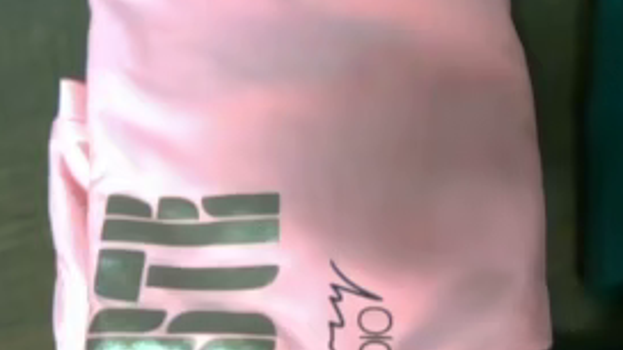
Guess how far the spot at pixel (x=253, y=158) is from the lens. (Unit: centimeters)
28.3 centimeters
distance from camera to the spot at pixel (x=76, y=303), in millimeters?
273 millimeters
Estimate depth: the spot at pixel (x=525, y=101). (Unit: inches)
10.7 inches
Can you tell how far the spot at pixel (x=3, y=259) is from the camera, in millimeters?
311 millimeters
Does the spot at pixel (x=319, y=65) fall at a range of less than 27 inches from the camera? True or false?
true
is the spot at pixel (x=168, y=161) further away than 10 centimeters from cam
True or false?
true
